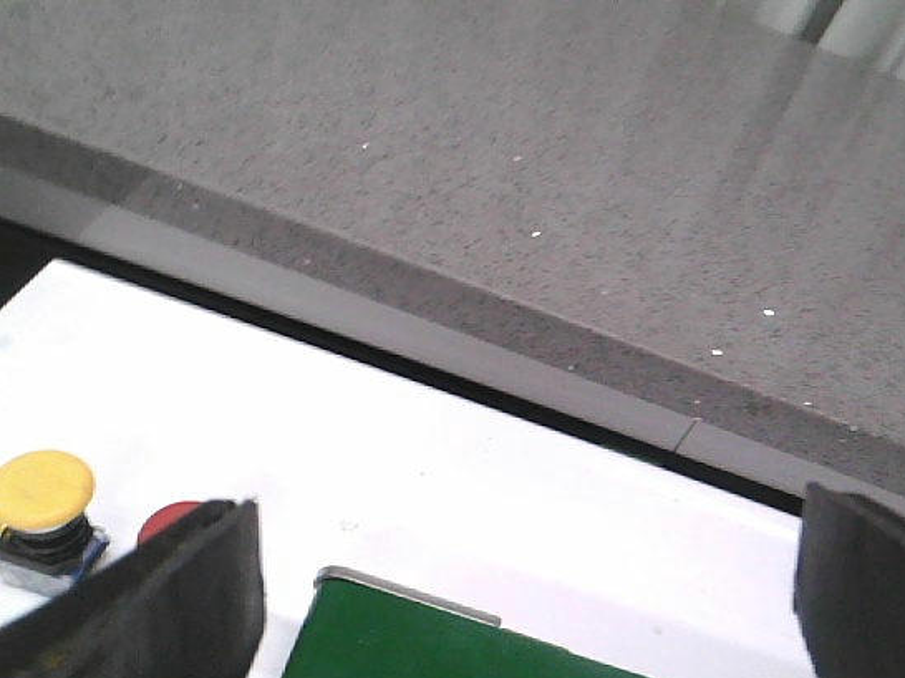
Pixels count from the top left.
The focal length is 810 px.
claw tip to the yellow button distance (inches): 11.7
